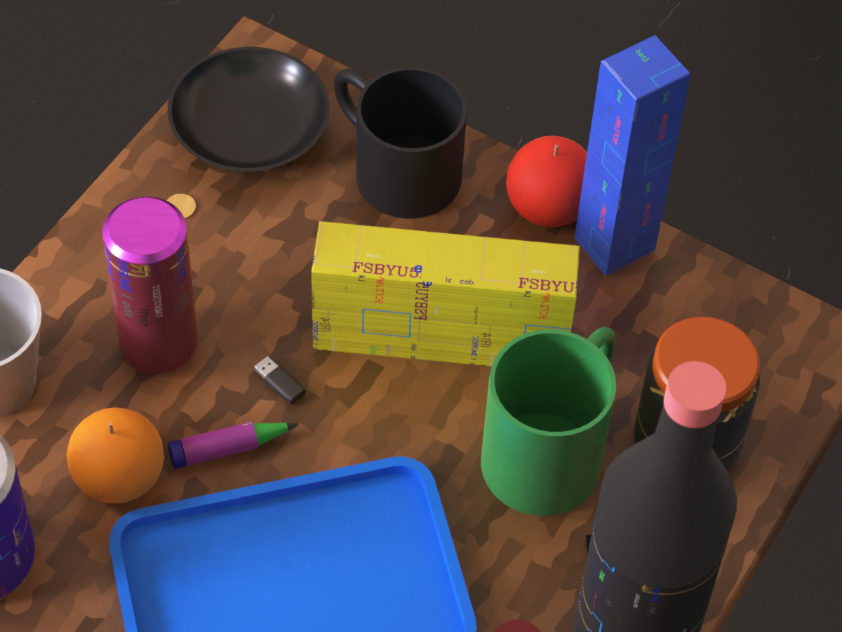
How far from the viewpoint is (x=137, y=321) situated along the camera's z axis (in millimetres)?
1406

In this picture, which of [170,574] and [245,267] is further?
[245,267]

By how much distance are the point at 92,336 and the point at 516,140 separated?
3.397 feet

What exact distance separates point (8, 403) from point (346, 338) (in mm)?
228

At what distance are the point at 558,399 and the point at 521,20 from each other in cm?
117.9

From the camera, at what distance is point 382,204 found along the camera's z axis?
1.536 meters

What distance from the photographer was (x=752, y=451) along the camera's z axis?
1440mm

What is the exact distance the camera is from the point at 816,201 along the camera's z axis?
7.867 feet

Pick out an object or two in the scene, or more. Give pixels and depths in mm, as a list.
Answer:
- box (631,153): 1407 mm
- can (151,284): 1370 mm

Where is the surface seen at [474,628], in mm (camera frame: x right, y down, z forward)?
(33, 195, 1345)

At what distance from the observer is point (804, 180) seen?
7.920ft

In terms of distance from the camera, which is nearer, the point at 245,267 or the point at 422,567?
the point at 422,567

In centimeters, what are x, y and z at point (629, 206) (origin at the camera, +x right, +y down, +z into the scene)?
(14.1, -7.4, 146.1)

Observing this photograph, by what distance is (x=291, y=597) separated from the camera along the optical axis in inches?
53.75

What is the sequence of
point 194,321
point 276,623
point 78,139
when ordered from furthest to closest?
point 78,139 > point 194,321 > point 276,623

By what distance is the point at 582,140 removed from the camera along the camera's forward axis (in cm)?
243.7

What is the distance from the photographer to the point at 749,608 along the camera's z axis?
83.07 inches

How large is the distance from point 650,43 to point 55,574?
1.669 ft
